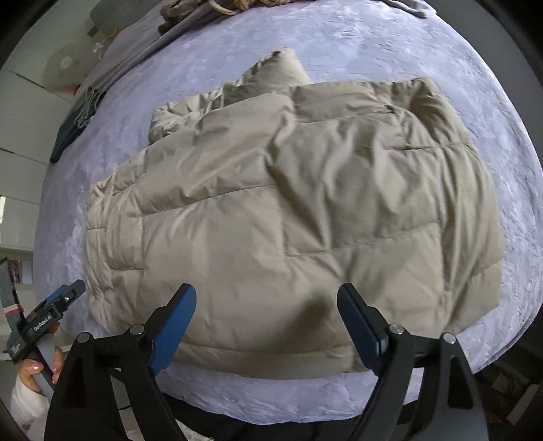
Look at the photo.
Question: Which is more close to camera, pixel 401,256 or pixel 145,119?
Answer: Pixel 401,256

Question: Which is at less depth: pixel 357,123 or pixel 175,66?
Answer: Pixel 357,123

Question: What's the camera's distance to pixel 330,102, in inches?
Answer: Approximately 7.4 inches

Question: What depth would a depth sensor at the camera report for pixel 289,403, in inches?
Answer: Approximately 6.9 inches

